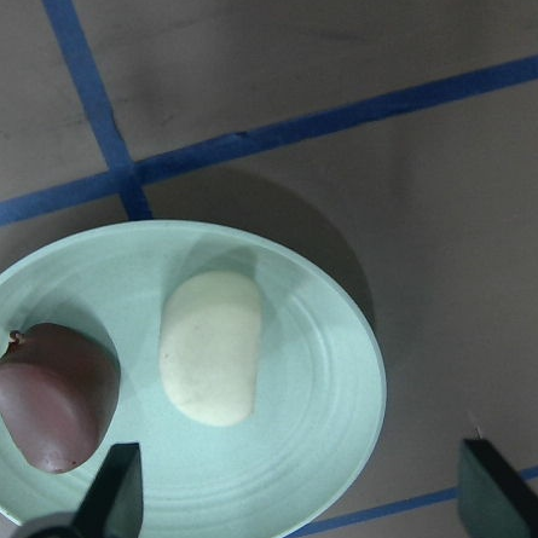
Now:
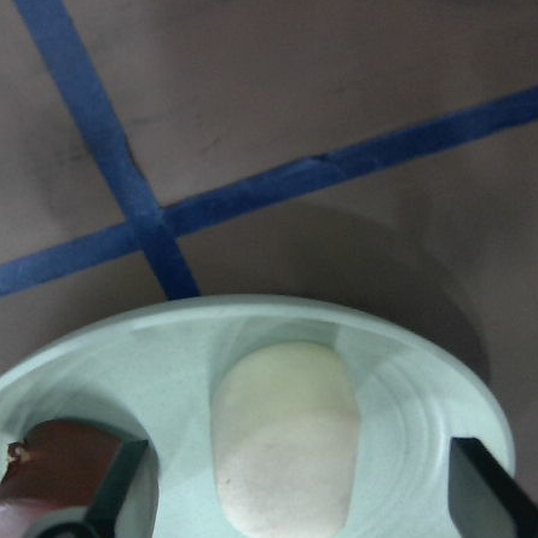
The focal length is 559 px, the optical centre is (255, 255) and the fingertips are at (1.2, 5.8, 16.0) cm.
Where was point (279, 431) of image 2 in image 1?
[203, 315]
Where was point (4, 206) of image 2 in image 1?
[26, 153]
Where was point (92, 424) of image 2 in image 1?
[74, 330]
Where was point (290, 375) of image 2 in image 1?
[217, 285]
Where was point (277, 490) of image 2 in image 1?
[201, 364]
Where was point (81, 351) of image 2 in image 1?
[70, 265]
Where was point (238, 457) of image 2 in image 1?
[174, 335]
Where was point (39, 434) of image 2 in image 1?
[33, 330]
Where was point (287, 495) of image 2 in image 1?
[208, 369]
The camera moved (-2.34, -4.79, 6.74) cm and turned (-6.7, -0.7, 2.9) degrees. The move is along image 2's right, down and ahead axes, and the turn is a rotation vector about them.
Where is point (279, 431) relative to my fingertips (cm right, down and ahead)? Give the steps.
Match in image 1: (203, 315)
Lens distortion: small
Corrected for the turn = (203, 315) rotated by (6.7, 0.7, -2.9) degrees = (212, 252)
Disparity in y = 252 − 431 = -179 px
Pixels from centre = 252 − 255 = -3 px
Depth = (focal length × move down − pixels from centre × move ahead) ÷ disparity = (559 × (-4.79) − (-3) × 6.74) ÷ (-179) = (-2677.61 − (-20.22)) ÷ (-179) = -2657.39 ÷ (-179) = 14.8 cm
Right of the camera = (x − centre x) × depth ÷ focal length = (279 − 255) × 14.8 ÷ 559 = 0.6 cm
Down from the camera = (y − centre y) × depth ÷ focal length = (431 − 255) × 14.8 ÷ 559 = 4.7 cm
From the fingertips = (right, down, depth) − fingertips = (0.6, 4.7, 14.8) − (1.2, 5.8, 16.0) = (-0.6, -1.1, -1.2) cm
Is that point where the fingertips would close? maybe
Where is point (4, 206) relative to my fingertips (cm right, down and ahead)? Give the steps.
Match in image 1: (26, 153)
Lens distortion: small
Corrected for the turn = (26, 153) rotated by (6.7, 0.7, -2.9) degrees = (21, 96)
Disparity in y = 96 − 206 = -110 px
Pixels from centre = 96 − 255 = -159 px
Depth = (focal length × move down − pixels from centre × move ahead) ÷ disparity = (559 × (-4.79) − (-159) × 6.74) ÷ (-110) = (-2677.61 − (-1071.66)) ÷ (-110) = -1605.95 ÷ (-110) = 14.6 cm
Right of the camera = (x − centre x) × depth ÷ focal length = (4 − 255) × 14.6 ÷ 559 = -6.6 cm
Down from the camera = (y − centre y) × depth ÷ focal length = (206 − 255) × 14.6 ÷ 559 = -1.3 cm
From the fingertips = (right, down, depth) − fingertips = (-6.6, -1.3, 14.6) − (1.2, 5.8, 16.0) = (-7.8, -7.1, -1.4) cm
Is that point where the fingertips would close? no
